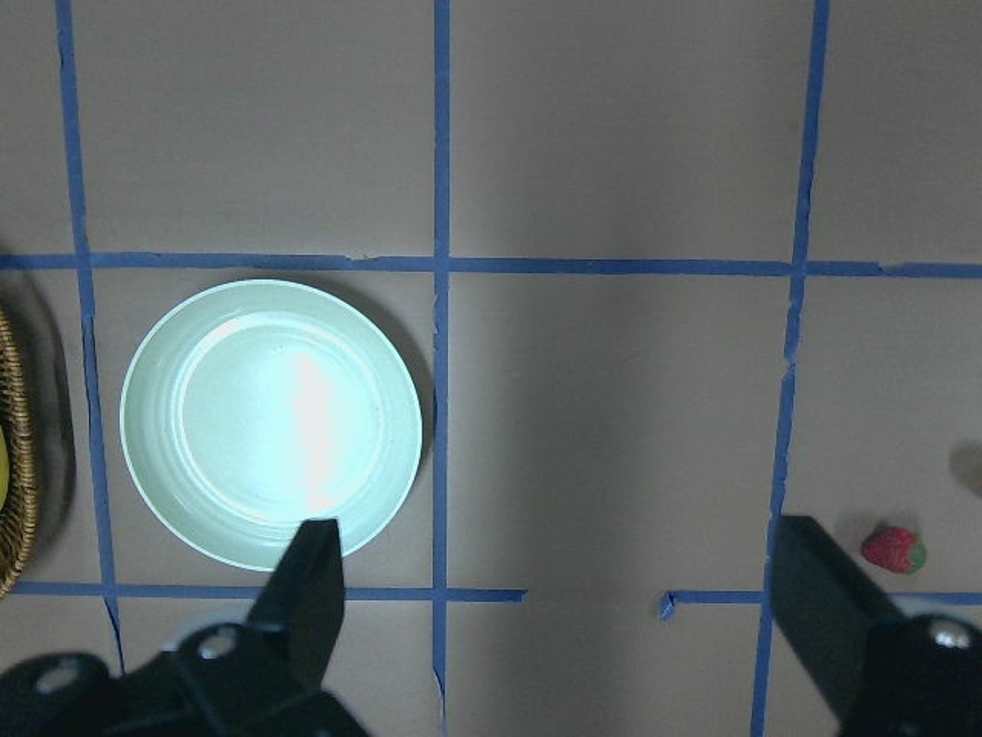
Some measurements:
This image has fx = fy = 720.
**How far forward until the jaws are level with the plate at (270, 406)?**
321 millimetres or so.

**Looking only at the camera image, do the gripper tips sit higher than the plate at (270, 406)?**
No.

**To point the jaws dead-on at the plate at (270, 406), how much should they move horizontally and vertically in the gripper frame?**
Move the gripper 178 millimetres left and 57 millimetres down.

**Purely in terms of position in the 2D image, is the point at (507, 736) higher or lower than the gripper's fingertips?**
In the 2D image, the point at (507, 736) appears lower than the gripper's fingertips.

